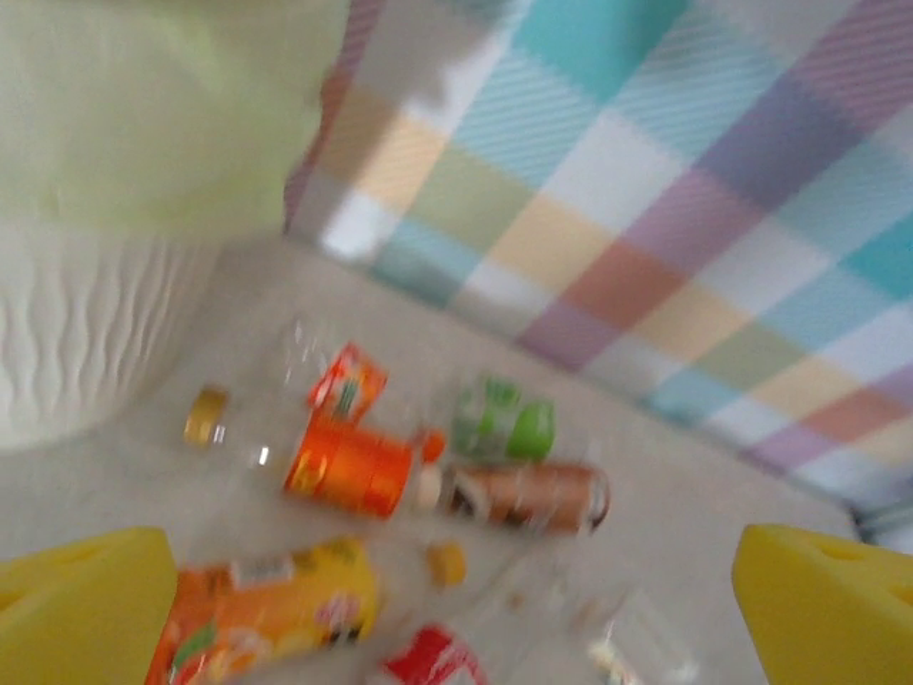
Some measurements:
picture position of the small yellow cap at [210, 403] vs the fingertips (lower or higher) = higher
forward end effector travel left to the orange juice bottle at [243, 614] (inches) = 5.2
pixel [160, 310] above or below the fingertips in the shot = above
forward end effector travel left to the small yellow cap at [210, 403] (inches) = 9.5
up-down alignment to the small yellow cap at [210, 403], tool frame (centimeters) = 12.0 down
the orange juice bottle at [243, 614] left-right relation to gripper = left
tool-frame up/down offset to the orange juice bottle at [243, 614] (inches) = 7.2 down
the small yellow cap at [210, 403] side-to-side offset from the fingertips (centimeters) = 15.4 to the left
